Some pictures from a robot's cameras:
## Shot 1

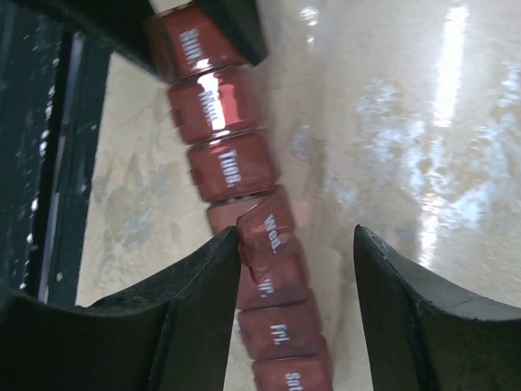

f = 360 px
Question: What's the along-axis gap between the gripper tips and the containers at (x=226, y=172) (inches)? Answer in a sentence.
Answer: Measured along the approach axis, the fingertips are short of the containers at (x=226, y=172) by 1.1 in.

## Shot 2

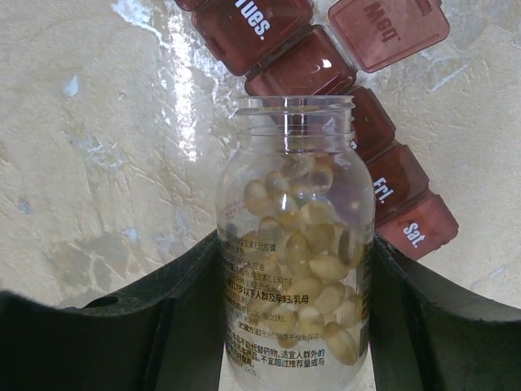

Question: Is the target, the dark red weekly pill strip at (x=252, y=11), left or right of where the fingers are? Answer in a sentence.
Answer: The side of the gripper that the dark red weekly pill strip at (x=252, y=11) is on is the left.

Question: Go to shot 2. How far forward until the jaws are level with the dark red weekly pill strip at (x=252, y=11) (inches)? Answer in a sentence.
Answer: The remaining forward travel before the fingers are even with the dark red weekly pill strip at (x=252, y=11) is 2.0 in.

